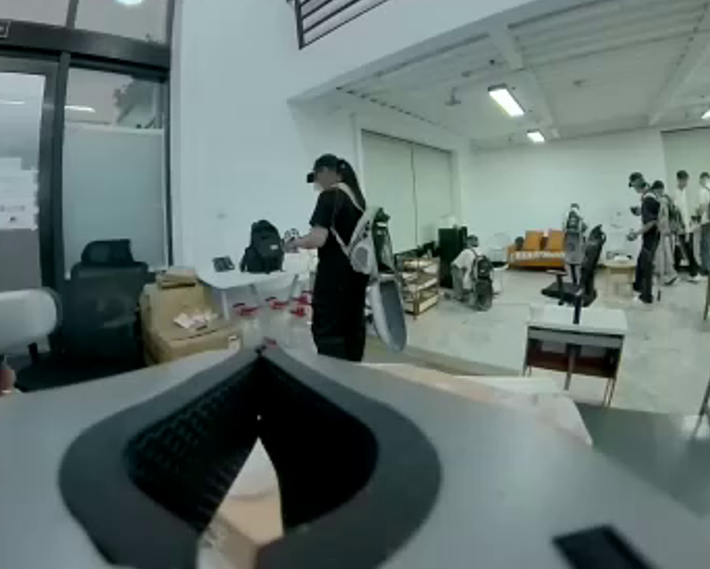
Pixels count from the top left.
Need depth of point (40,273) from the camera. About 1.60 m
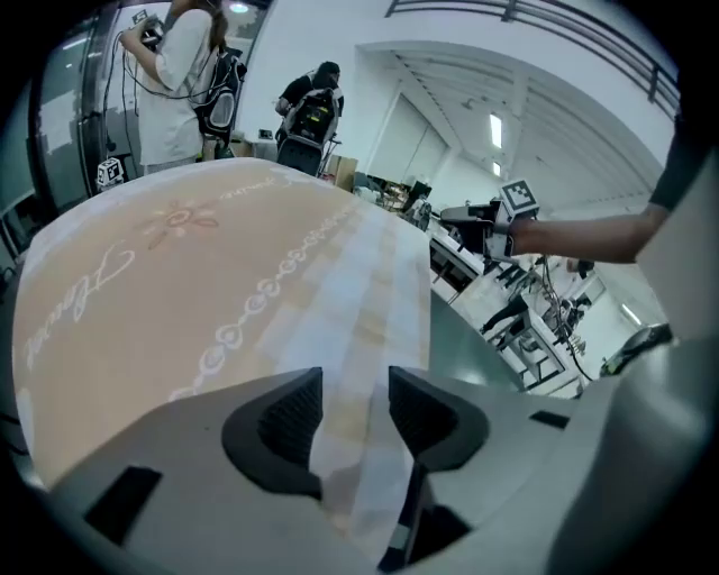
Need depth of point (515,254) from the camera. About 0.24 m
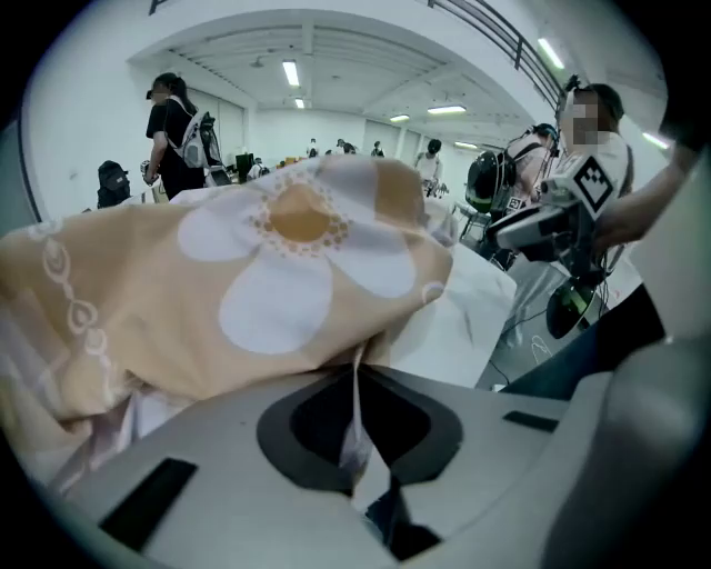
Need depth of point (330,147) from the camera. About 5.24 m
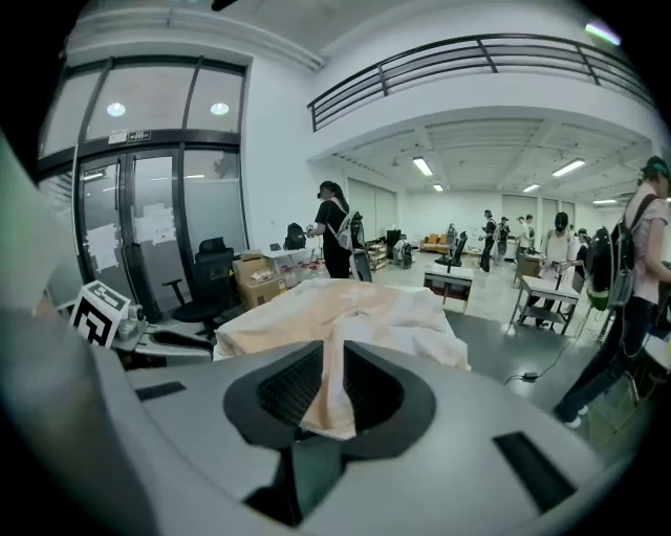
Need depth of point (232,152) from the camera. About 1.99 m
